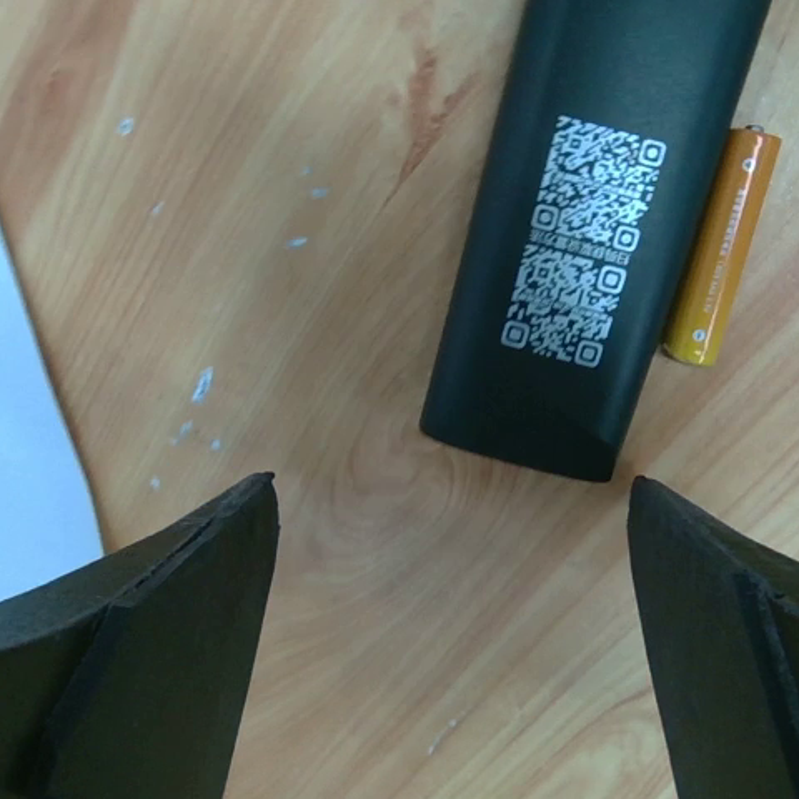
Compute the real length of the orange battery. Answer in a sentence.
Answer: A ruler laid along the orange battery would read about 4.2cm.
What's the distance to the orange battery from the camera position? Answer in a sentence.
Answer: Seen from the camera, the orange battery lies at a depth of 13.4cm.
